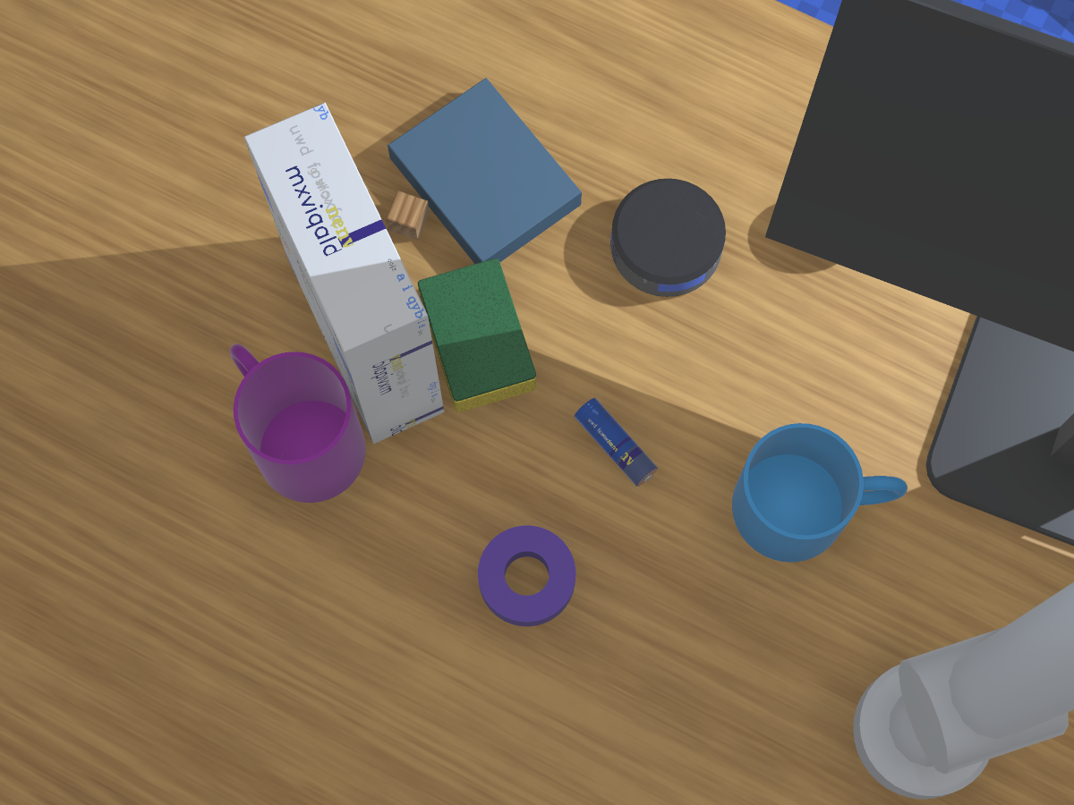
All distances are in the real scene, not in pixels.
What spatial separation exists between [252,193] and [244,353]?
0.614ft

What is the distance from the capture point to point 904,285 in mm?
1202

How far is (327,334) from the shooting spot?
4.162 ft

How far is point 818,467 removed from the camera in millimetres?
1318

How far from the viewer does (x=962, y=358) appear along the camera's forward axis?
1339 mm

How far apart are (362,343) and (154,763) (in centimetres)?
35.9

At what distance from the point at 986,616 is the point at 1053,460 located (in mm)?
126

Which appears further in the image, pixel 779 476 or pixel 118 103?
pixel 118 103

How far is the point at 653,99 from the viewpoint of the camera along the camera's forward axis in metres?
1.407

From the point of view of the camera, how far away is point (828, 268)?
4.484ft

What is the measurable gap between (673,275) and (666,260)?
1.2 centimetres

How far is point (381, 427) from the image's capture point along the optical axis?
1299mm

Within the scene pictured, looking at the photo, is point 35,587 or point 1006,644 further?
point 35,587

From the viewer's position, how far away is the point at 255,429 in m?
1.294

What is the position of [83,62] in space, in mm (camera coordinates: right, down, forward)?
(-357, -268, 1416)

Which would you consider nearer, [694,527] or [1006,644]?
[1006,644]

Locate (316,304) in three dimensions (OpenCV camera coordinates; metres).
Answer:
(-0.149, -0.066, 1.214)
